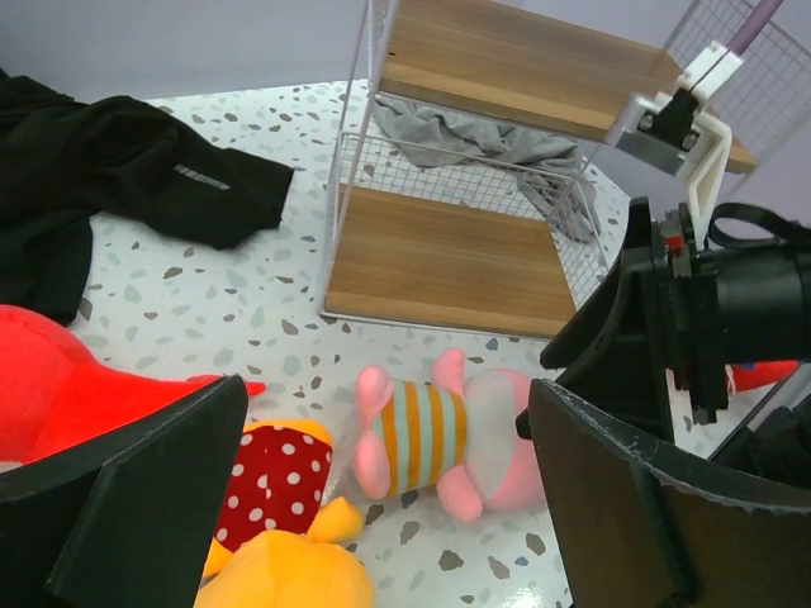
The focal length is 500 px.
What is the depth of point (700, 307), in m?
0.21
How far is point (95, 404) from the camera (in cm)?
31.1
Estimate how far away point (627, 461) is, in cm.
8.5
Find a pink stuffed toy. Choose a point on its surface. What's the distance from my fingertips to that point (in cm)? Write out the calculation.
Where the fingertips would meet: at (386, 389), depth ≈ 14.8 cm
Pink stuffed toy: at (446, 433), depth ≈ 37.3 cm
Ahead = object depth - fingertip depth = 37.3 - 14.8 = 22.5 cm
Right of the fingertips ≈ 3.3 cm
Down from the fingertips ≈ 7.0 cm
Straight-line distance = √(ahead² + right² + down²) = √(22.5² + 3.3² + 7.0²) = 23.8 cm
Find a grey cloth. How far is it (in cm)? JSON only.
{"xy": [437, 129], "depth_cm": 68.1}
